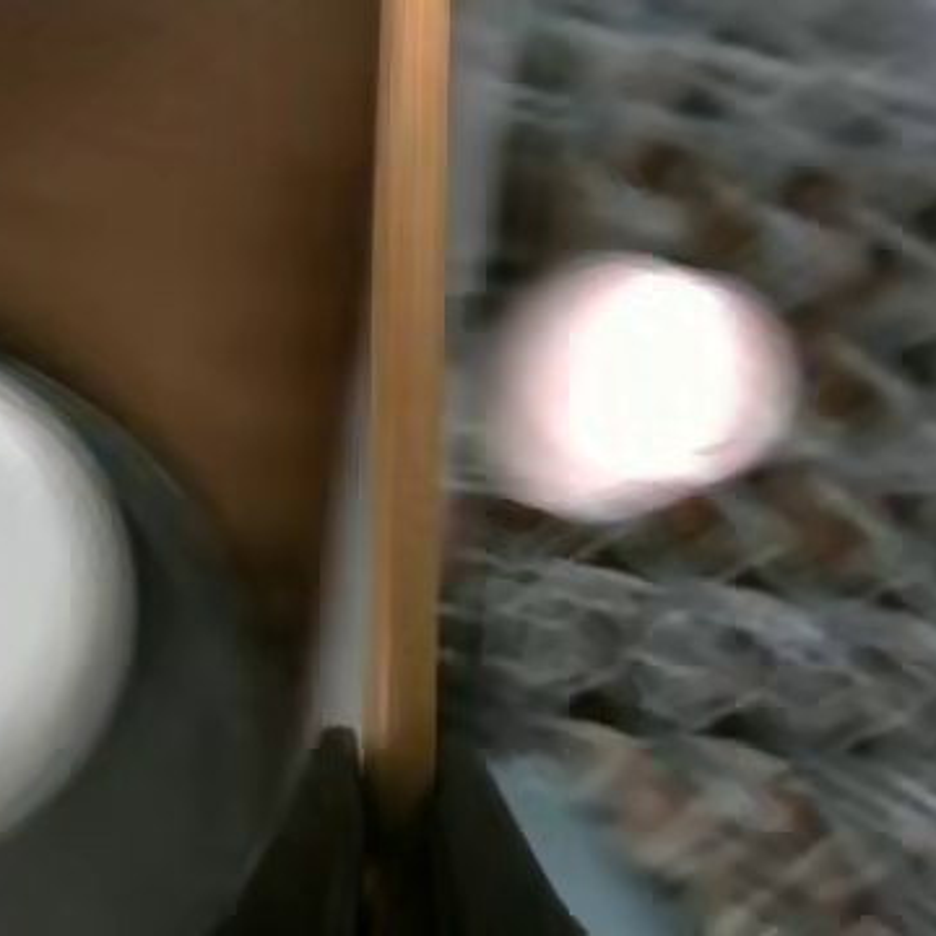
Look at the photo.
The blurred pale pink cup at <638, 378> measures 11.7 centimeters across.
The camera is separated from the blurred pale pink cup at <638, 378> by 31.2 centimeters.
